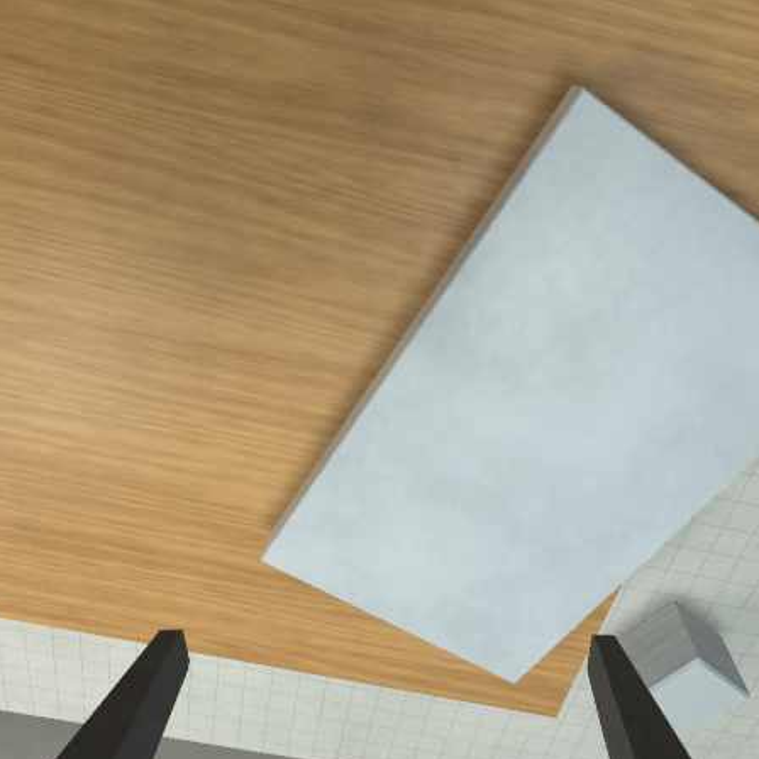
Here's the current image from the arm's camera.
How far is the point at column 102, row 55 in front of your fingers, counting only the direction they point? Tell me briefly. Approximately 13.7 cm.
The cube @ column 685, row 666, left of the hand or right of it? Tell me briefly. Right, that's it.
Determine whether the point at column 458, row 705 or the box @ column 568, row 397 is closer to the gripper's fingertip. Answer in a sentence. The box @ column 568, row 397 sits closer.
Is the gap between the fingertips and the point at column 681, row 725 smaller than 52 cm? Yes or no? yes
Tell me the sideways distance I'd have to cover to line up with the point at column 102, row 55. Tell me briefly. From here, 10.5 cm left.
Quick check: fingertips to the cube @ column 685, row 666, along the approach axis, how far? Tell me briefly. Roughly 10.2 cm.
